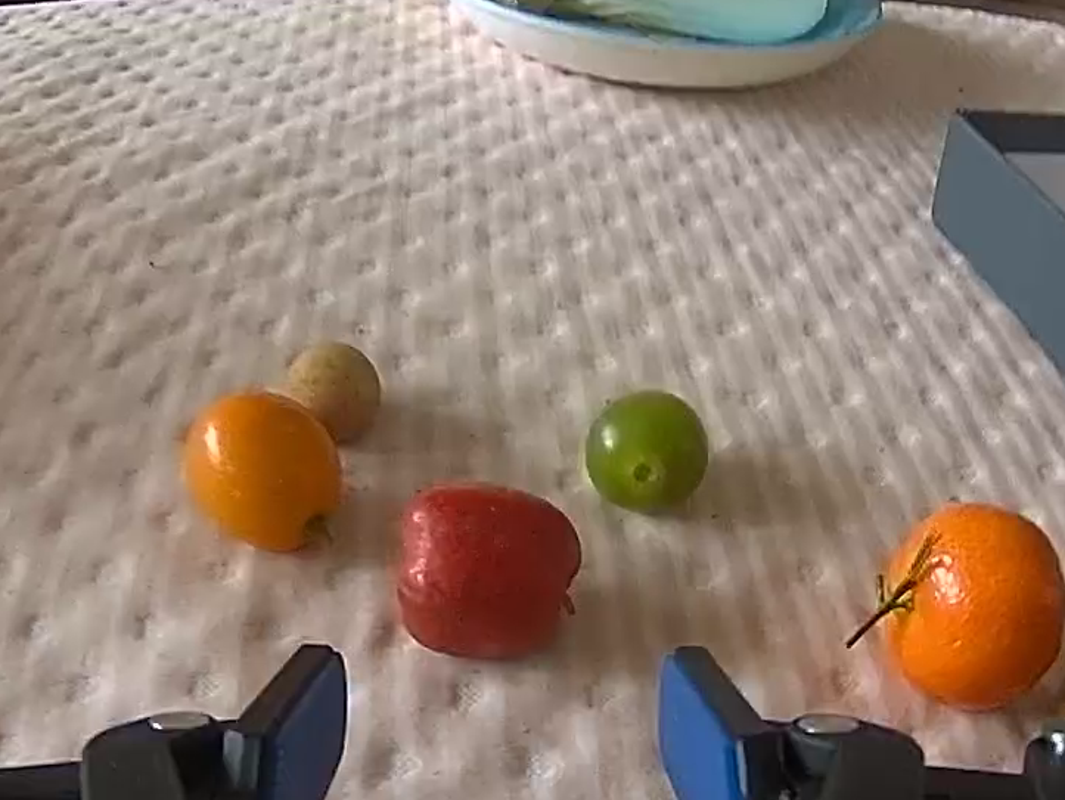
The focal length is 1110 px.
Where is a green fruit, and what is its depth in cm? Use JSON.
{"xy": [651, 452], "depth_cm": 23.1}
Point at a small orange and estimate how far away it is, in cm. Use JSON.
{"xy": [266, 471], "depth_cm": 21.8}
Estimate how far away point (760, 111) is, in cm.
42.1
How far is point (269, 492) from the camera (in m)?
0.22
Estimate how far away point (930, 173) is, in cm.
39.1
